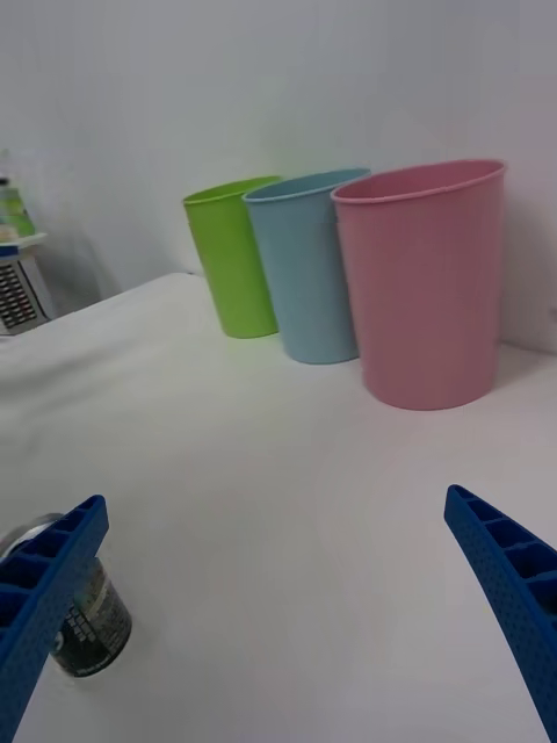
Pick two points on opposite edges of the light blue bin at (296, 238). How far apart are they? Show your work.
Physical size ≈ 26.5 cm
Edge pixels: (305, 176), (335, 361)
Apparent size = √((335 − 305)² + (361 − 176)²) = 187 px
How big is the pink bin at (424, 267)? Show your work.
Physical size ≈ 26.3 cm
Edge pixels: (416, 168), (456, 406)
Apparent size = √((456 − 416)² + (406 − 168)²) = 241 px
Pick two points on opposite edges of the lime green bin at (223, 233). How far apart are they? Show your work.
Physical size ≈ 26.0 cm
Edge pixels: (232, 182), (232, 336)
Apparent size = 336 − 182 = 154 px
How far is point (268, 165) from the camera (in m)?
0.761
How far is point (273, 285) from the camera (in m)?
0.597
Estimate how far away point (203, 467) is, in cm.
47.7
